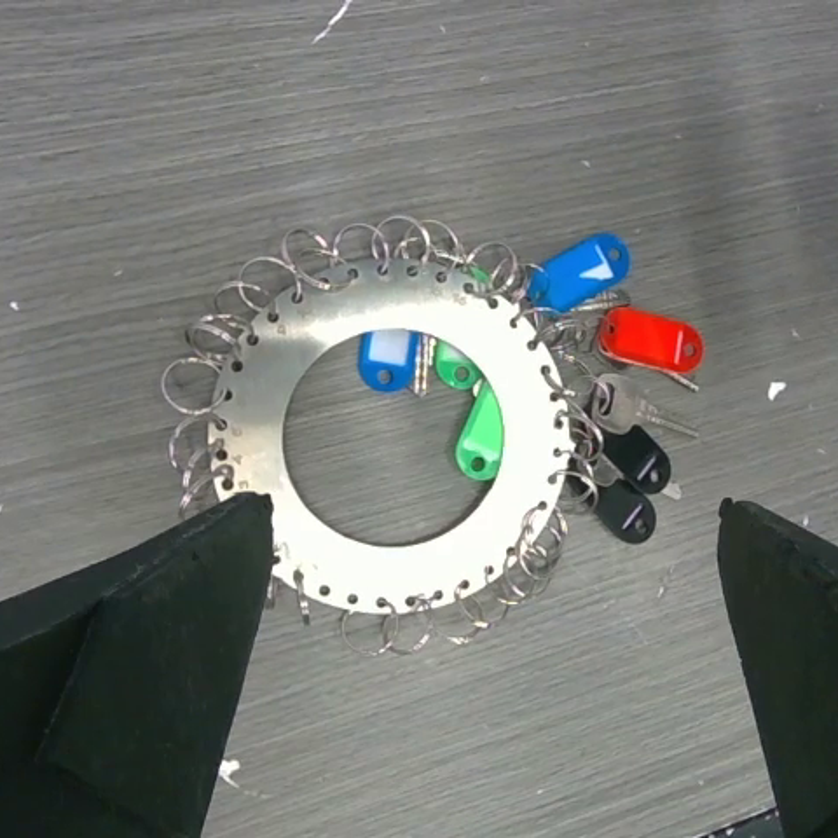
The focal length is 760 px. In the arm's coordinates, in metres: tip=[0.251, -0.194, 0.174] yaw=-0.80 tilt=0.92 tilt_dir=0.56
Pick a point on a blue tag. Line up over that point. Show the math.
Blue tag: at (585, 269)
Going straight down, the gripper lands at: (396, 476)
Error right in the image ≈ 0.074 m
Error up in the image ≈ 0.084 m
Image right, in the arm's axes = (cos(yaw), sin(yaw)) = (cos(-0.80), sin(-0.80)) = (0.697, -0.717)
Image up, in the arm's axes = (-sin(yaw), cos(yaw)) = (0.717, 0.697)
Move = error right * image right + error up * image up = 0.074 * (0.697, -0.717) + 0.084 * (0.717, 0.697) = (0.112, 0.005) m
Goal = tip + move = (0.251, -0.194) + (0.112, 0.005) = (0.363, -0.189) m
Length of the move = sqrt(0.112^2 + 0.005^2) = 0.112 m
Lined up before the move (within 0.02 m)? 0.112 >= 0.02, so no
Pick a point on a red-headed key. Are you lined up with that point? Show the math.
Red-headed key: at (652, 341)
Going straight down, the gripper lands at: (396, 476)
Error right in the image ≈ 0.105 m
Error up in the image ≈ 0.056 m
Image right, in the arm's axes = (cos(yaw), sin(yaw)) = (cos(-0.80), sin(-0.80)) = (0.697, -0.717)
Image up, in the arm's axes = (-sin(yaw), cos(yaw)) = (0.717, 0.697)
Move = error right * image right + error up * image up = 0.105 * (0.697, -0.717) + 0.056 * (0.717, 0.697) = (0.113, -0.036) m
Goal = tip + move = (0.251, -0.194) + (0.113, -0.036) = (0.364, -0.230) m
Length of the move = sqrt(0.113^2 + (-0.036)^2) = 0.119 m
Lined up (within 0.02 m)? 0.119 >= 0.02, so no
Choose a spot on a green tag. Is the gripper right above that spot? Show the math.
Green tag: at (482, 435)
Going straight down, the gripper lands at: (396, 476)
Error right in the image ≈ 0.034 m
Error up in the image ≈ 0.016 m
Image right, in the arm's axes = (cos(yaw), sin(yaw)) = (cos(-0.80), sin(-0.80)) = (0.697, -0.717)
Image up, in the arm's axes = (-sin(yaw), cos(yaw)) = (0.717, 0.697)
Move = error right * image right + error up * image up = 0.034 * (0.697, -0.717) + 0.016 * (0.717, 0.697) = (0.035, -0.013) m
Goal = tip + move = (0.251, -0.194) + (0.035, -0.013) = (0.286, -0.207) m
Length of the move = sqrt(0.035^2 + (-0.013)^2) = 0.037 m
Lined up (within 0.02 m)? 0.037 >= 0.02, so no
